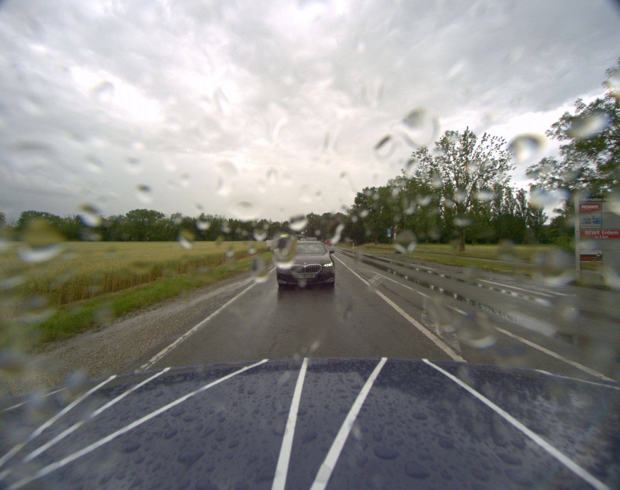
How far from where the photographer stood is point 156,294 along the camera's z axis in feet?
22.6

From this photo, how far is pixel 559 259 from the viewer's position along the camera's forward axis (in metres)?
16.8

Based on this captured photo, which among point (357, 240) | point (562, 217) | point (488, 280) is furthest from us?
point (357, 240)

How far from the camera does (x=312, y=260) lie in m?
6.91

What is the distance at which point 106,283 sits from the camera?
829cm

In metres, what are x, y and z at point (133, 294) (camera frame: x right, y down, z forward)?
(-6.29, 1.74, 8.17)

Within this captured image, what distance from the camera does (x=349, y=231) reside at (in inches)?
2784

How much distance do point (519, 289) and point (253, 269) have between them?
37.4 feet

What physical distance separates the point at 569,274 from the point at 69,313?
19499 mm

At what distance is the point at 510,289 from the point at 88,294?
14.1m

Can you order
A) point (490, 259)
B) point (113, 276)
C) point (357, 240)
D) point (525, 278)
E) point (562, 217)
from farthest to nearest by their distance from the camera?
point (357, 240)
point (490, 259)
point (562, 217)
point (525, 278)
point (113, 276)

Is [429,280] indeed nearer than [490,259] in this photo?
Yes

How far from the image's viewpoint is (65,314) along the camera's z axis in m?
6.13

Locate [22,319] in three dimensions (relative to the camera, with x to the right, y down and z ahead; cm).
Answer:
(-726, 187, 576)

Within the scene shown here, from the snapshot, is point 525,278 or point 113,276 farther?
point 525,278

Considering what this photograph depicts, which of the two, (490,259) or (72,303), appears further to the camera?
(490,259)

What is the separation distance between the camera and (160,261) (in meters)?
12.1

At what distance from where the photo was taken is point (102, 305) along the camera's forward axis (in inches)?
268

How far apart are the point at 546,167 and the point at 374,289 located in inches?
588

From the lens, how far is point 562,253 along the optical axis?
1621 centimetres

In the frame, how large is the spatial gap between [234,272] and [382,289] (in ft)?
22.8

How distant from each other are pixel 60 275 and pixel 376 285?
10.5m

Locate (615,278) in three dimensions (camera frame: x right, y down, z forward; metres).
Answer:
(13.99, 1.52, 10.81)
